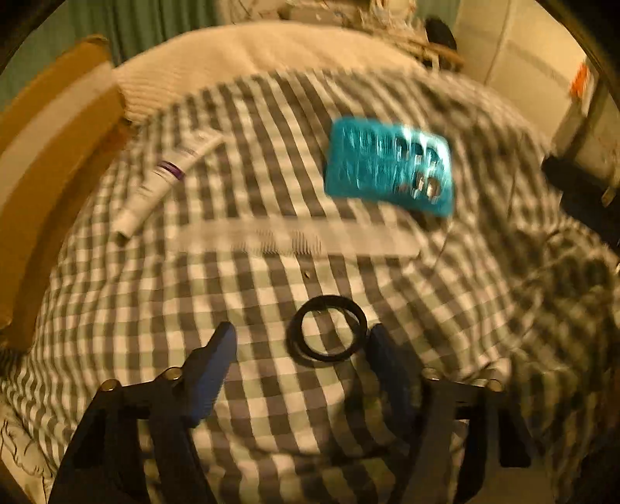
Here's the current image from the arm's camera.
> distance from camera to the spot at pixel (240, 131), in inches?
7 inches
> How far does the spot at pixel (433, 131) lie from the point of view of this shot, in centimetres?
15 centimetres
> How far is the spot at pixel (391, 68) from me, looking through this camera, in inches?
6 inches
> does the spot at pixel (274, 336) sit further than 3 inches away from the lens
yes
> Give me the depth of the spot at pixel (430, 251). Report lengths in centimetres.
15 centimetres
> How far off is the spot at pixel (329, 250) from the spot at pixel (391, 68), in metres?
0.20 metres
